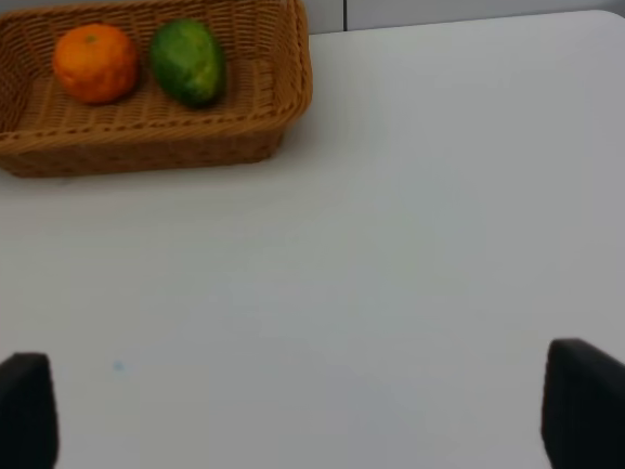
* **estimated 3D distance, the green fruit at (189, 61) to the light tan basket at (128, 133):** 11.5cm.
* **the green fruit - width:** 6.4cm.
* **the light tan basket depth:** 47.2cm.
